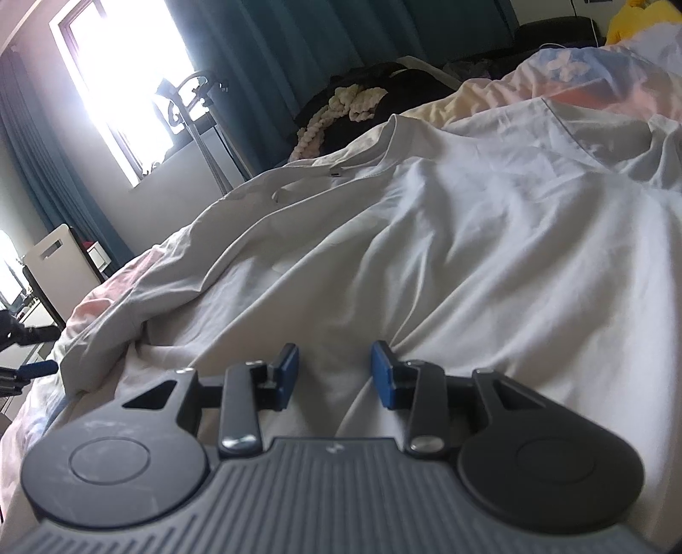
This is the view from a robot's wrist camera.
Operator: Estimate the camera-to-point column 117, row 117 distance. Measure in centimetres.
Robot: 136.2 cm
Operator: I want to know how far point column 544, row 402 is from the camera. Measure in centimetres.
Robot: 6.2 cm
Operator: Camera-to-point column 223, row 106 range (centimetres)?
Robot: 113.9 cm
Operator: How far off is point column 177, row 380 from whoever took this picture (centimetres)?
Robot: 7.9 cm
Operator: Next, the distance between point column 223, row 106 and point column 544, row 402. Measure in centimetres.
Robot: 140.3 cm
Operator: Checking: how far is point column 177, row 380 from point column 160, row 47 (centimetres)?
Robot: 189.7 cm
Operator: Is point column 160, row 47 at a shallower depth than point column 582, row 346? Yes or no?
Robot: no
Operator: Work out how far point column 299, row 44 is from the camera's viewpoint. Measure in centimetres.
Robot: 119.0 cm
